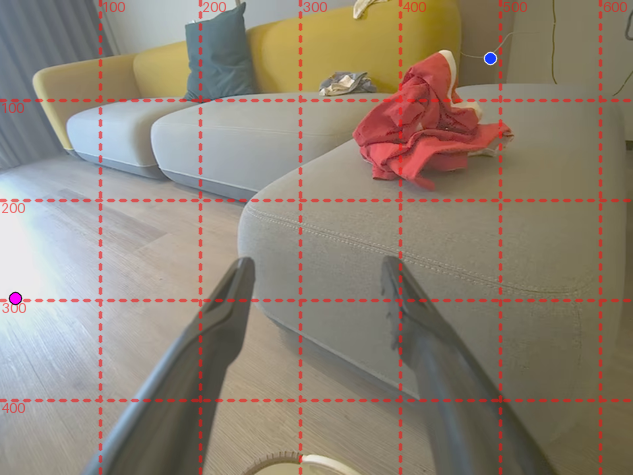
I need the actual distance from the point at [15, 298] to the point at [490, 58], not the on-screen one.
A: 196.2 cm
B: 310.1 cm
A: 196.2 cm
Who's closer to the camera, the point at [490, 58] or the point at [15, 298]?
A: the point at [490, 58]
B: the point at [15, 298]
B: the point at [15, 298]
